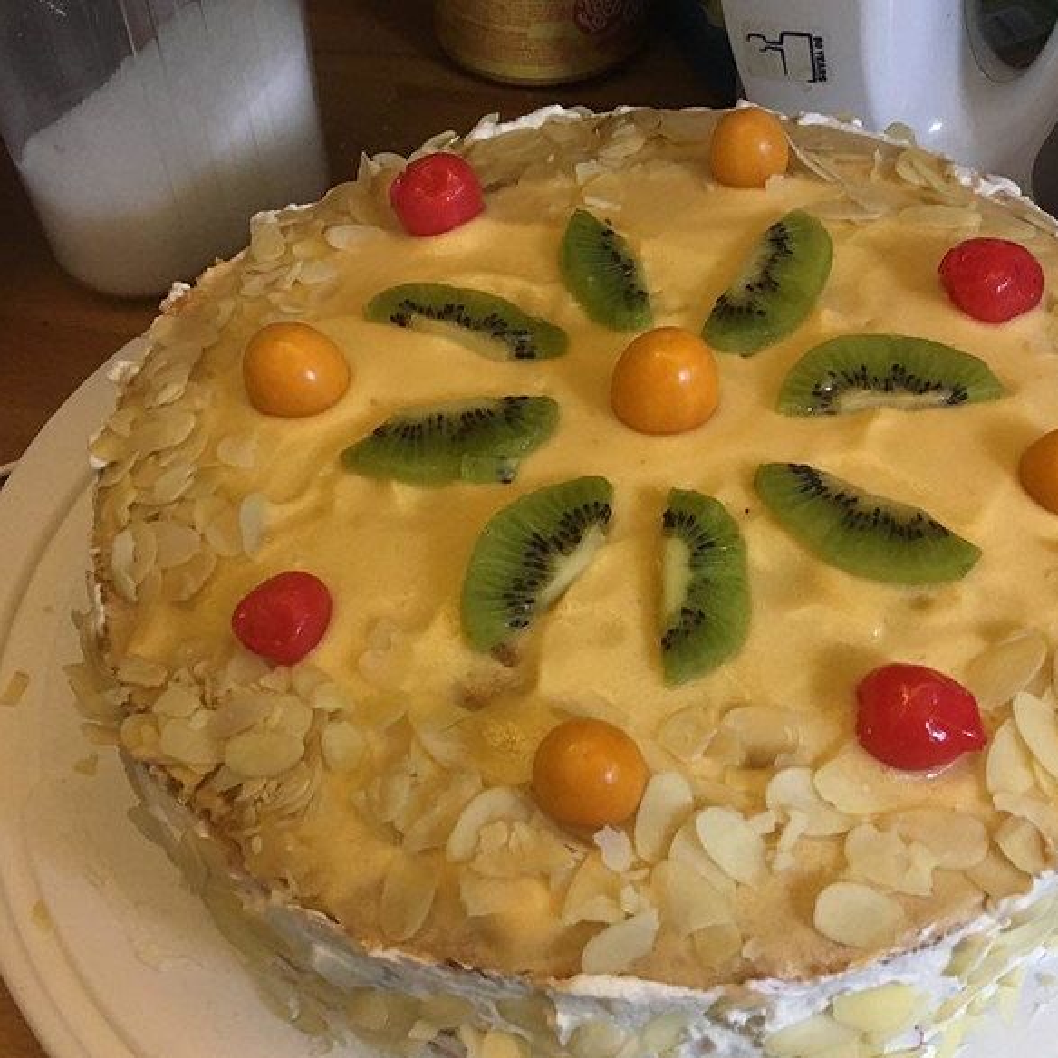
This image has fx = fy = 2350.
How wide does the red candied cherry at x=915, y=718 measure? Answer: 1.0 inches.
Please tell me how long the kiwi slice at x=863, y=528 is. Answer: 2.0 inches.
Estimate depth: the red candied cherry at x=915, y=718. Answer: 18.8 inches.
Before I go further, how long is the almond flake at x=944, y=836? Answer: 0.8 inches.
